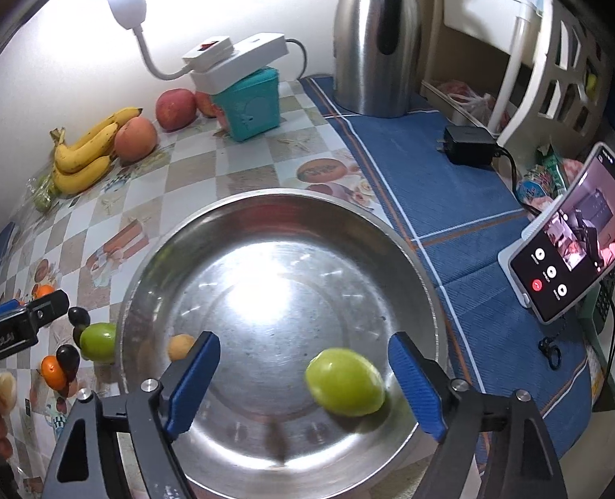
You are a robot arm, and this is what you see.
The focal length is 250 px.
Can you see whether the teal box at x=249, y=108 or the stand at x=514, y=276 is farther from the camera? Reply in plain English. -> My answer is the teal box.
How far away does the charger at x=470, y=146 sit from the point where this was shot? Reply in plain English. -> Its depth is about 9.5 in.
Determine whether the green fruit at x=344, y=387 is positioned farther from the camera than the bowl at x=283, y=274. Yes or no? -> No.
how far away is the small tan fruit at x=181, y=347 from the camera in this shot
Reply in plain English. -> Looks like 5.8 in.
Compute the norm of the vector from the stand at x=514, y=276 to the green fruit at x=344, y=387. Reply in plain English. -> Best guess: 7.6 in.
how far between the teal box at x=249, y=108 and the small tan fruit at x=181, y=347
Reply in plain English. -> Close to 10.4 in.
